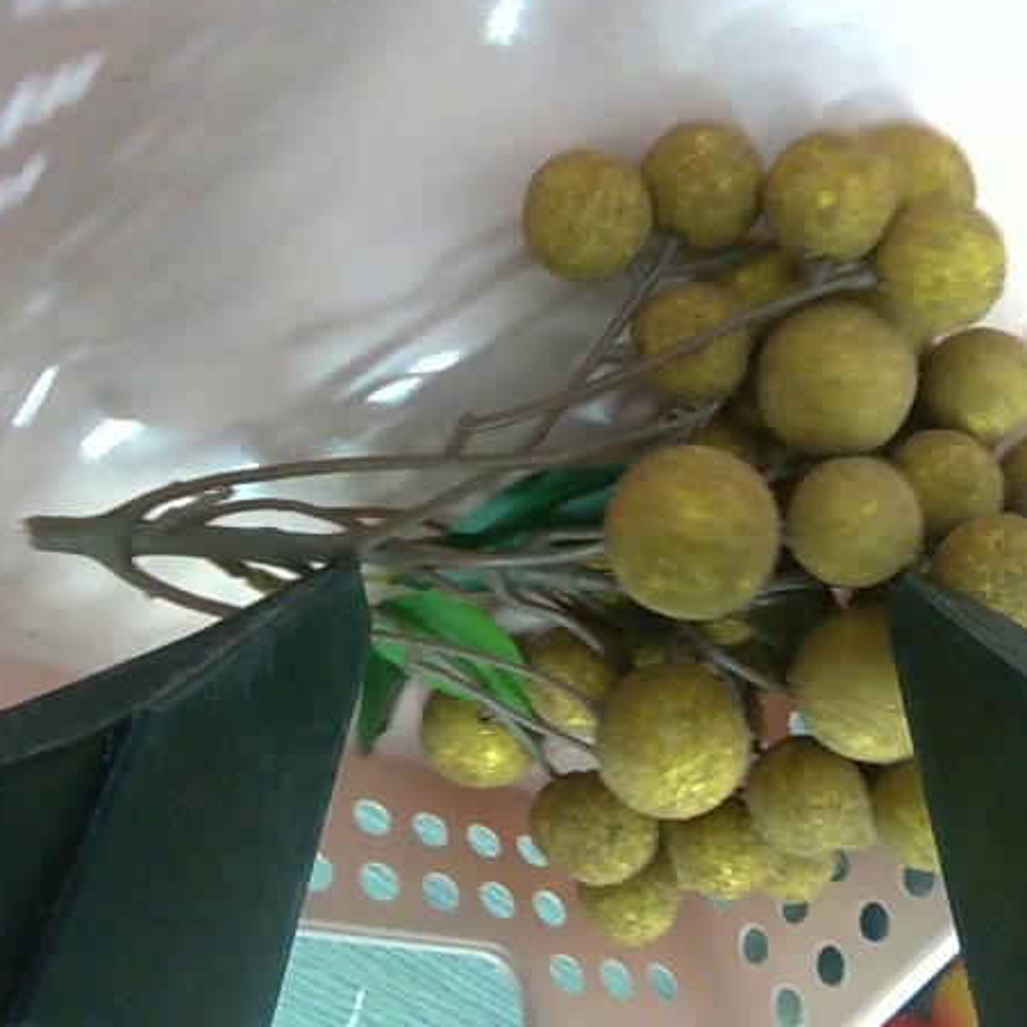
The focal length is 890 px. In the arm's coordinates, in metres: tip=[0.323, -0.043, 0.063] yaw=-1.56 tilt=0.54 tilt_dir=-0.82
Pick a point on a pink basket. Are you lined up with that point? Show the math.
Pink basket: at (223, 169)
Spot straight below the gripper: (590, 533)
Offset right in the image ≈ -0.049 m
Offset up in the image ≈ 0.063 m
Image right, in the arm's axes = (cos(yaw), sin(yaw)) = (cos(-1.56), sin(-1.56)) = (0.011, -1.000)
Image up, in the arm's axes = (-sin(yaw), cos(yaw)) = (1.000, 0.011)
Move = offset right × image right + offset up × image up = -0.049 × (0.011, -1.000) + 0.063 × (1.000, 0.011) = (0.062, 0.050) m
New position = tip + move = (0.323, -0.043) + (0.062, 0.050) = (0.385, 0.007) m
Distance to move = √(0.062² + 0.050²) = 0.080 m
Lined up (within 0.02 m)? 0.080 ≥ 0.02, so no
